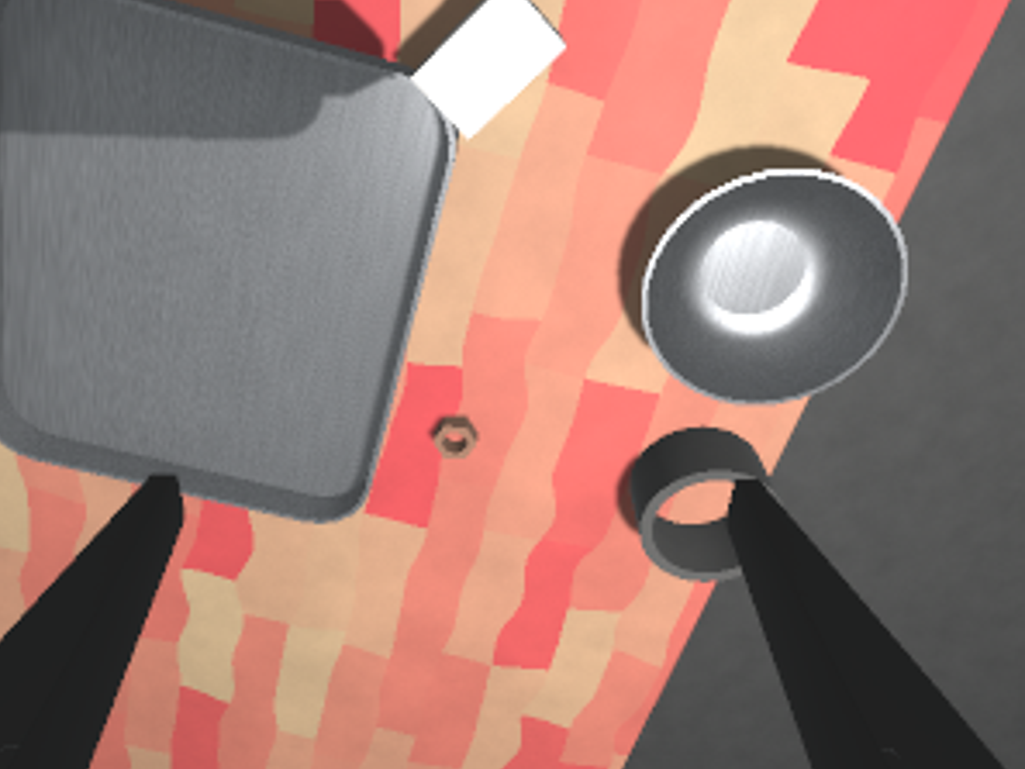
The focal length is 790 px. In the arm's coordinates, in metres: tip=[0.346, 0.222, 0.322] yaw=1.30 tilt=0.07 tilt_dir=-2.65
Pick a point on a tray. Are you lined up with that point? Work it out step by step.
Tray: at (194, 243)
Where the gripper would land: (491, 114)
Offset right in the image: about -0.178 m
Offset up in the image: about -0.081 m
Image right, in the arm's axes = (cos(yaw), sin(yaw)) = (cos(1.30), sin(1.30)) = (0.267, 0.964)
Image up, in the arm's axes = (-sin(yaw), cos(yaw)) = (-0.964, 0.267)
Move = offset right * image right + offset up * image up = -0.178 * (0.267, 0.964) + (-0.081) * (-0.964, 0.267) = (0.031, -0.193) m
Goal = tip + move = (0.346, 0.222) + (0.031, -0.193) = (0.377, 0.029) m
Length of the move = sqrt(0.031^2 + (-0.193)^2) = 0.195 m
Lined up (within 0.02 m)? 0.195 >= 0.02, so no
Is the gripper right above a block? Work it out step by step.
Block: at (488, 56)
Where the gripper would land: (491, 114)
Offset right in the image: about -0.002 m
Offset up in the image: about 0.037 m
Image right, in the arm's axes = (cos(yaw), sin(yaw)) = (cos(1.30), sin(1.30)) = (0.267, 0.964)
Image up, in the arm's axes = (-sin(yaw), cos(yaw)) = (-0.964, 0.267)
Move = offset right * image right + offset up * image up = -0.002 * (0.267, 0.964) + 0.037 * (-0.964, 0.267) = (-0.036, 0.008) m
Goal = tip + move = (0.346, 0.222) + (-0.036, 0.008) = (0.310, 0.230) m
Length of the move = sqrt((-0.036)^2 + 0.008^2) = 0.037 m
Lined up (within 0.02 m)? 0.037 >= 0.02, so no
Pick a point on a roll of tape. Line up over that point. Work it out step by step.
Roll of tape: at (674, 470)
Where the gripper would land: (491, 114)
Offset right in the image: about 0.122 m
Offset up in the image: about -0.212 m
Image right, in the arm's axes = (cos(yaw), sin(yaw)) = (cos(1.30), sin(1.30)) = (0.267, 0.964)
Image up, in the arm's axes = (-sin(yaw), cos(yaw)) = (-0.964, 0.267)
Move = offset right * image right + offset up * image up = 0.122 * (0.267, 0.964) + (-0.212) * (-0.964, 0.267) = (0.237, 0.061) m
Goal = tip + move = (0.346, 0.222) + (0.237, 0.061) = (0.583, 0.283) m
Length of the move = sqrt(0.237^2 + 0.061^2) = 0.245 m
Already lined up (within 0.02 m)? 0.245 >= 0.02, so no
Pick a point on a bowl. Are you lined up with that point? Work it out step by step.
Bowl: at (774, 287)
Where the gripper would land: (491, 114)
Offset right in the image: about 0.175 m
Offset up in the image: about -0.099 m
Image right, in the arm's axes = (cos(yaw), sin(yaw)) = (cos(1.30), sin(1.30)) = (0.267, 0.964)
Image up, in the arm's axes = (-sin(yaw), cos(yaw)) = (-0.964, 0.267)
Move = offset right * image right + offset up * image up = 0.175 * (0.267, 0.964) + (-0.099) * (-0.964, 0.267) = (0.142, 0.142) m
Goal = tip + move = (0.346, 0.222) + (0.142, 0.142) = (0.488, 0.364) m
Length of the move = sqrt(0.142^2 + 0.142^2) = 0.201 m
Lined up (within 0.02 m)? 0.201 >= 0.02, so no
